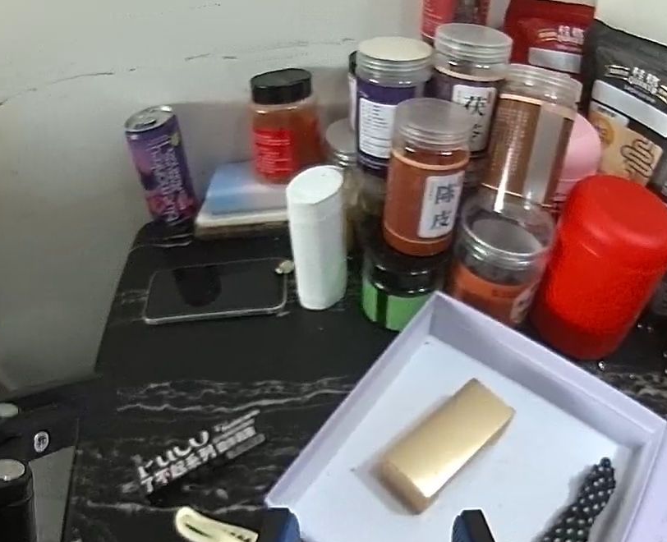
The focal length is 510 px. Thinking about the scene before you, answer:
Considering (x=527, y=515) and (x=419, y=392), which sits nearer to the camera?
(x=527, y=515)

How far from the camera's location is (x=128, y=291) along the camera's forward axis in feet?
1.683

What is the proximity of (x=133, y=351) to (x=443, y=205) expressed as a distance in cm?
31.1

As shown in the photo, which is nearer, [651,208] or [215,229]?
[651,208]

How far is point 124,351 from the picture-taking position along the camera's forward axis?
18.06 inches

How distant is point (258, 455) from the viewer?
0.378 metres

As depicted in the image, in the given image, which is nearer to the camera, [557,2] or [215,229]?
[557,2]

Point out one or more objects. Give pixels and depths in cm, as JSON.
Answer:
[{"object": "lilac box", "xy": [568, 371], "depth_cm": 36.5}, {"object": "gold bar", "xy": [448, 445], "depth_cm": 33.3}]

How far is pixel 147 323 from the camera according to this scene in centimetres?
47.9

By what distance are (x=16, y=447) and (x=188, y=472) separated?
0.935 feet

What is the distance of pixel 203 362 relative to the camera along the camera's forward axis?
444 millimetres

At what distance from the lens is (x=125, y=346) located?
0.462m

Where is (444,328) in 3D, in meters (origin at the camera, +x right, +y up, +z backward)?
(0.097, -0.049, -0.433)

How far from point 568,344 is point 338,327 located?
0.213 meters

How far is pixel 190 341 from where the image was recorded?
18.20 inches

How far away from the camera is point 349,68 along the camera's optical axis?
18.16 inches

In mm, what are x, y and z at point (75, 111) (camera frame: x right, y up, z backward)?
(-285, 192, -498)

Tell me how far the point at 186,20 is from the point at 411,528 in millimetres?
495
